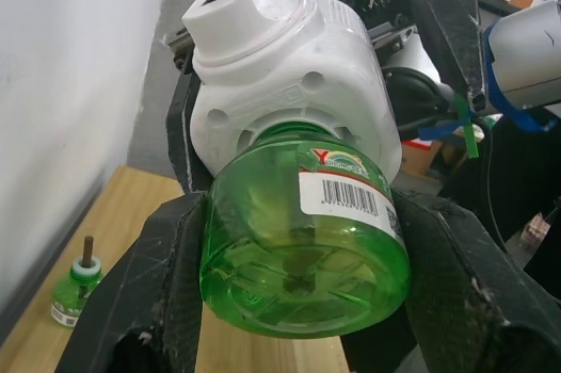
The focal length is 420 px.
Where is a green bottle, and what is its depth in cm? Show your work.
Position in the image: (304, 259)
Edges: (206, 230), (399, 230)
Span in the image = 399 - 206 = 193 px
True span: about 3.8 cm
Distance from the camera = focal length * true span / span in the image = 420 * 3.8 / 193 = 8.3 cm
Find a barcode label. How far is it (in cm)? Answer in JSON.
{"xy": [325, 195], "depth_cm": 7.7}
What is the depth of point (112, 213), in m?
0.495
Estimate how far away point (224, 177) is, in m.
0.090
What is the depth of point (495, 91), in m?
0.256
